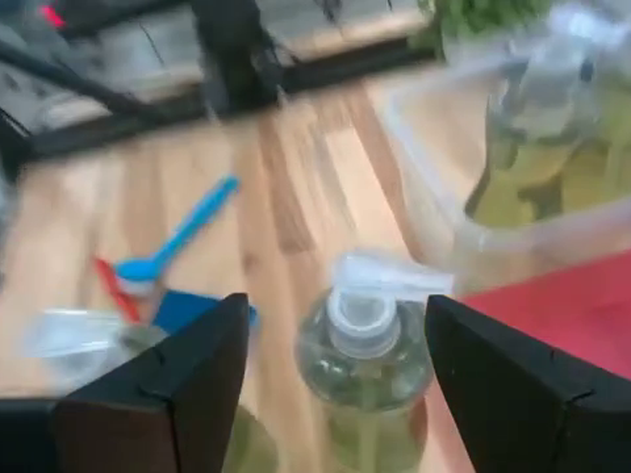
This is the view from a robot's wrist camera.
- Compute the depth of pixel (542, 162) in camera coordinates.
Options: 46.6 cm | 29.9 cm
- 29.9 cm
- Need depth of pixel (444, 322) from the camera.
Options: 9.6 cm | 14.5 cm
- 9.6 cm
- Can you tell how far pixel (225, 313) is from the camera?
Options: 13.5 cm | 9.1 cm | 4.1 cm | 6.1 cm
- 9.1 cm
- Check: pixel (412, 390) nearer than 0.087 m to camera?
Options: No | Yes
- No
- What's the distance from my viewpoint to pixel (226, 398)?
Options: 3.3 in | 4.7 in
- 3.3 in
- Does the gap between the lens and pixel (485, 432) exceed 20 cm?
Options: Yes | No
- No
